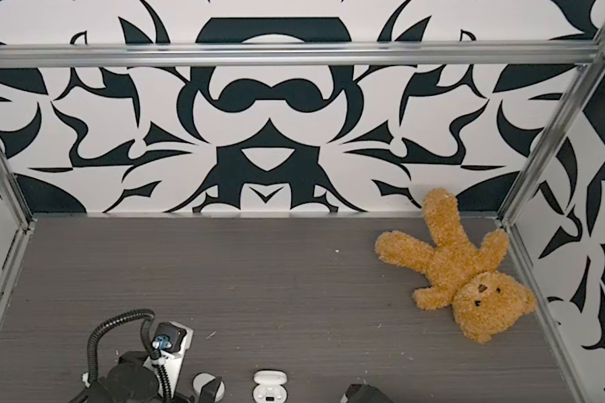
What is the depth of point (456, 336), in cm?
103.4
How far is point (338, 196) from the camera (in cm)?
125.0
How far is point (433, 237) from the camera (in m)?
1.091
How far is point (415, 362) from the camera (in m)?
1.004
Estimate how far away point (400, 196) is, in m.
1.253
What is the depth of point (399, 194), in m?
1.246
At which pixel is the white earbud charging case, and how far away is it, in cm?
(269, 391), 93.8 cm
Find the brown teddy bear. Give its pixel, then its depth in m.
(487, 306), 0.983 m
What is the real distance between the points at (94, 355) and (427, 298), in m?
0.759
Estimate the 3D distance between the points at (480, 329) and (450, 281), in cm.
11.3
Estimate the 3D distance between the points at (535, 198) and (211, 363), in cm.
84.7
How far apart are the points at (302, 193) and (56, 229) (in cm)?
59.8
